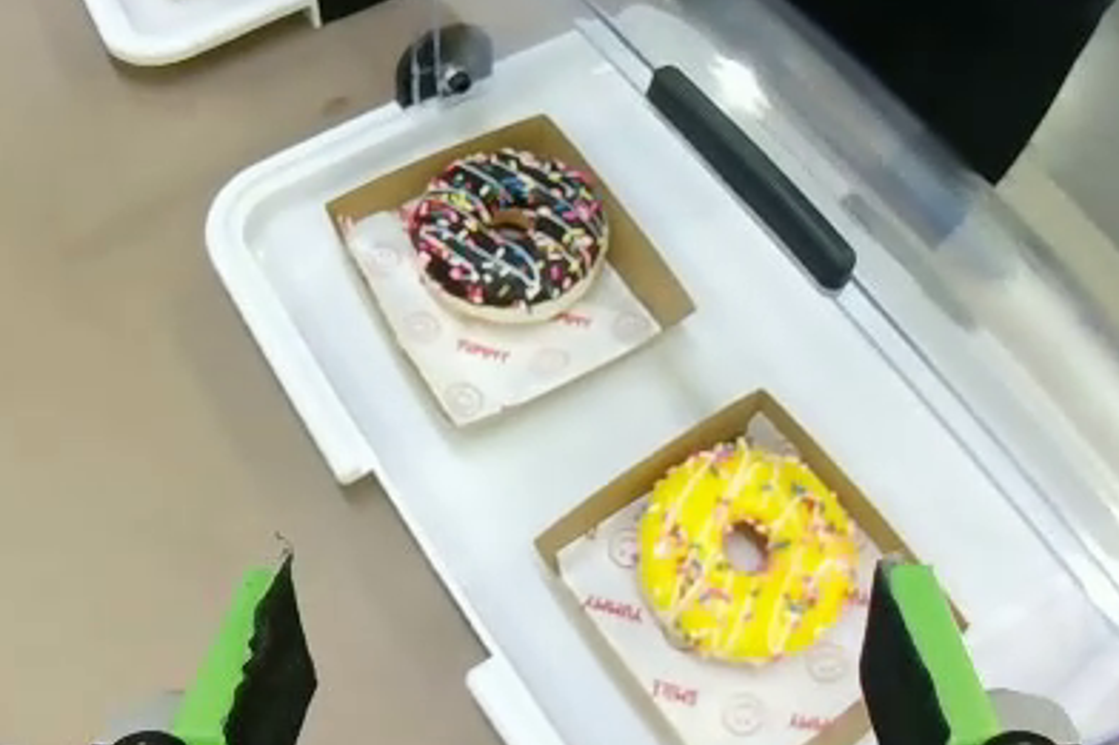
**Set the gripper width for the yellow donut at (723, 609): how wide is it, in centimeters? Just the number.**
9.2

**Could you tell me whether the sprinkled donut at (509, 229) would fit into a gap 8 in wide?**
Yes

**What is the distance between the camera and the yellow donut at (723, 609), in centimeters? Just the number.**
40.2

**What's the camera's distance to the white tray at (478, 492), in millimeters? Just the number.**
455

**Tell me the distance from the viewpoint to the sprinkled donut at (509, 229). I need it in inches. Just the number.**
19.2

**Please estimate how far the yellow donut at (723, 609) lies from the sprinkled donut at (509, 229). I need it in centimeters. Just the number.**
20.2

